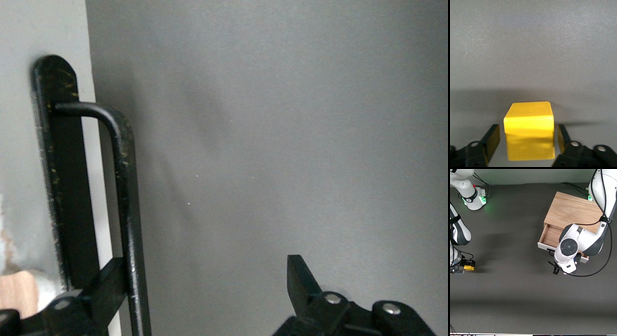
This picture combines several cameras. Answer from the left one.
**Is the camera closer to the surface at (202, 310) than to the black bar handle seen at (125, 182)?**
No.

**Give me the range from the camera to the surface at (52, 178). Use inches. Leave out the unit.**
5.3

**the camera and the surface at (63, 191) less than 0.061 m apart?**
No.

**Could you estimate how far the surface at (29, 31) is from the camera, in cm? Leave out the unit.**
12.8

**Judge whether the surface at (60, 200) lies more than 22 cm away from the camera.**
No.

